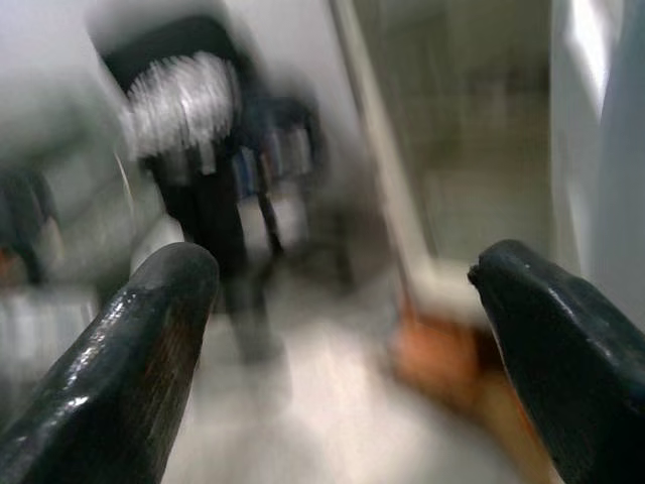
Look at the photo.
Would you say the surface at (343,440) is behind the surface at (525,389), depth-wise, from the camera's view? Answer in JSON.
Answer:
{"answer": true}
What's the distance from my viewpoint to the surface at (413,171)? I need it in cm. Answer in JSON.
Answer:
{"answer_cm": 89.3}
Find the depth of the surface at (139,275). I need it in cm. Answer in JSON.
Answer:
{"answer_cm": 7.5}
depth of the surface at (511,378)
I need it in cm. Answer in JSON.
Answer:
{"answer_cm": 8.6}
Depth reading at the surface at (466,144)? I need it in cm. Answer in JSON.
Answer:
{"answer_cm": 92.8}
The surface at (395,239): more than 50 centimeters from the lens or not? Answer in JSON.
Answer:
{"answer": true}
